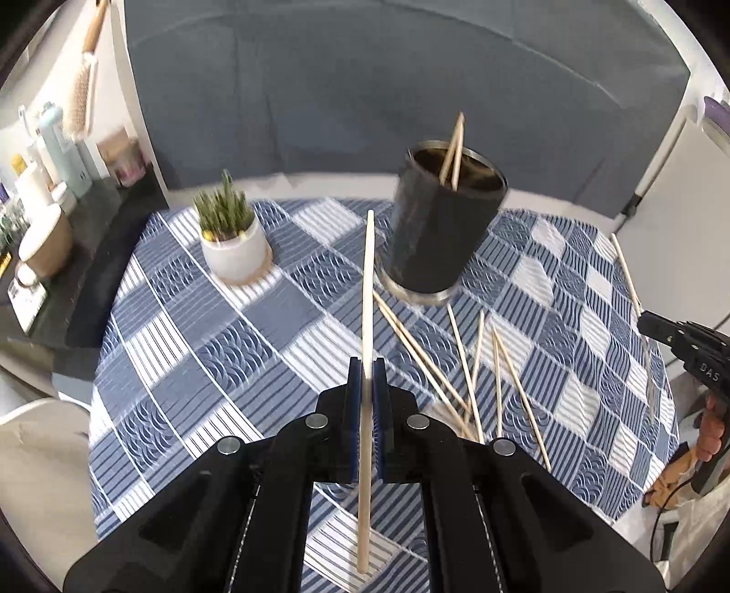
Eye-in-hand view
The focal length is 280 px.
The image puts pixel 374,173 at a depth of 47.3 centimetres.
From where the picture was taken, pixel 175,360 is about 26.1 centimetres away.
Relative to the camera, pixel 537,85 sits at a depth of 30.6 centimetres.
When pixel 565,262 and pixel 576,376 are compared by camera distance, the farther is pixel 565,262.
Pixel 527,411 lies at roughly 27.5 centimetres from the camera.
Looking through the camera, pixel 229,271 is about 29.5 centimetres away.
